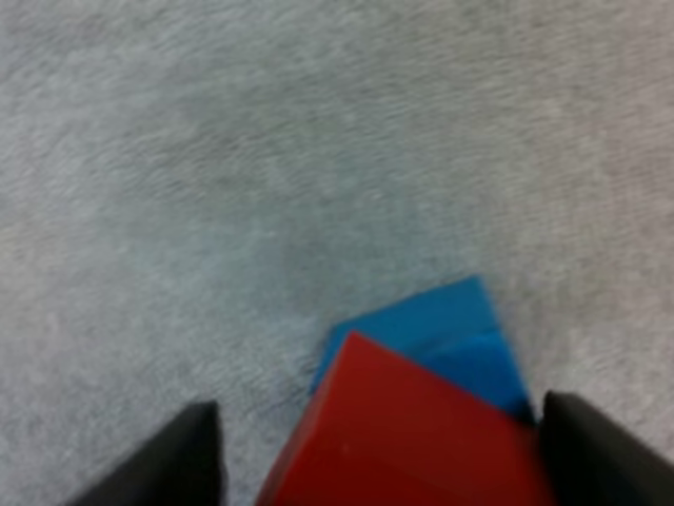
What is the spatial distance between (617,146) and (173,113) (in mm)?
104

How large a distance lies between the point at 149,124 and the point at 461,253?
8.1 cm

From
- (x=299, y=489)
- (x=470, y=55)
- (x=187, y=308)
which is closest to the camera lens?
(x=299, y=489)

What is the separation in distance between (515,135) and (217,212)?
0.241 feet

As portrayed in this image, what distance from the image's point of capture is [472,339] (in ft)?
0.394

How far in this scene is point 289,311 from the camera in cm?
16.4

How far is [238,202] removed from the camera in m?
0.157

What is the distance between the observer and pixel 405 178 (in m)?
0.153

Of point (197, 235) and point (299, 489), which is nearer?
point (299, 489)

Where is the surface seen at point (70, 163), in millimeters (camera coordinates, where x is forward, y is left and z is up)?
(157, 67, 24)

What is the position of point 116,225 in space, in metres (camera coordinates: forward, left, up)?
(0.161, 0.057, 0.009)

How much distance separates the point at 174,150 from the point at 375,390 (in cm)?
8.6

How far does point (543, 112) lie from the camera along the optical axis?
148 mm

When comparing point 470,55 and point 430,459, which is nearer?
point 430,459

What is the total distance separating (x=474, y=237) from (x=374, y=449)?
84 mm

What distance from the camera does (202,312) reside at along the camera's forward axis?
0.165 meters

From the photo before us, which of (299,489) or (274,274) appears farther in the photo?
(274,274)

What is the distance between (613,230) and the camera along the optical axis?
15.4 centimetres

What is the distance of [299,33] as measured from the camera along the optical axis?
5.75 inches

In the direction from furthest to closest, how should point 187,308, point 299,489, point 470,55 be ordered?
point 187,308 → point 470,55 → point 299,489

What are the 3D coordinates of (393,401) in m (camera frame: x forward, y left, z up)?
(0.098, -0.007, -0.021)

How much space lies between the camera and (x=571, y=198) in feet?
0.500

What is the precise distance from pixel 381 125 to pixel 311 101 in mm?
17
